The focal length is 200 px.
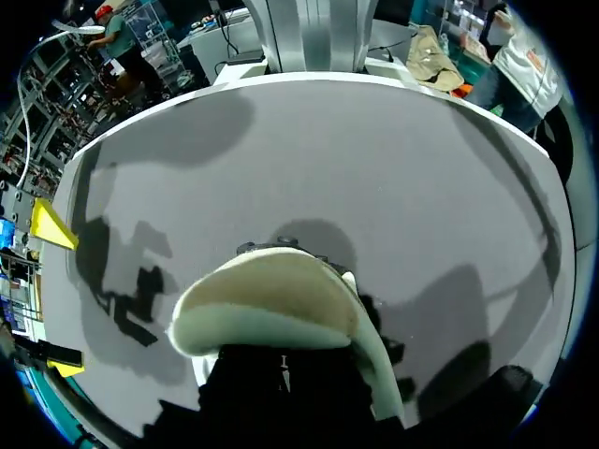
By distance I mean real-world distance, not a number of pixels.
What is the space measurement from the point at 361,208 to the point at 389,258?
4.8cm

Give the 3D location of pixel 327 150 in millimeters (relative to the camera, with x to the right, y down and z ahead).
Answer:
(33, -71, 181)

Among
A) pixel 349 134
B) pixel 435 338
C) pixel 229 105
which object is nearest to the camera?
pixel 435 338

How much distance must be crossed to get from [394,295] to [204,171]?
21.2cm

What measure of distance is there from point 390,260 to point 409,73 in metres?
0.876

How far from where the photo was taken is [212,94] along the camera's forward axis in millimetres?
240

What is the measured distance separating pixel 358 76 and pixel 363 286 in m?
0.291

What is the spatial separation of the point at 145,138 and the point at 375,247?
350mm

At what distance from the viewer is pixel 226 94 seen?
0.234 meters

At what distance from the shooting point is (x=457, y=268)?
13.2cm

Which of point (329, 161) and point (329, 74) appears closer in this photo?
point (329, 161)

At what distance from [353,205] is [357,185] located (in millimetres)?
20

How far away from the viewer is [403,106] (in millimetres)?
196

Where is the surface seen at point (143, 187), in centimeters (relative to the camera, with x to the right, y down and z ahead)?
(-18.9, -4.6, 19.6)

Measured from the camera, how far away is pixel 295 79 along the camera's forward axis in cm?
23.0

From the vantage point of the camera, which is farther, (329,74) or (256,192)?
(329,74)

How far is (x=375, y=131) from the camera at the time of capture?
0.184m

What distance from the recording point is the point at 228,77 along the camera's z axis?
0.619 m

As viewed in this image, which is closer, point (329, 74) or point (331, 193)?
point (331, 193)

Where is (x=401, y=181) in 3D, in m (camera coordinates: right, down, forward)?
(0.101, -0.040, 0.163)

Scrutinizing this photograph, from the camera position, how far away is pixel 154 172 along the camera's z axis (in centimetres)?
20.1

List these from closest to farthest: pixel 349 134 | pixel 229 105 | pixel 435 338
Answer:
pixel 435 338
pixel 349 134
pixel 229 105

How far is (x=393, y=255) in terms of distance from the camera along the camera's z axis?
0.472 feet
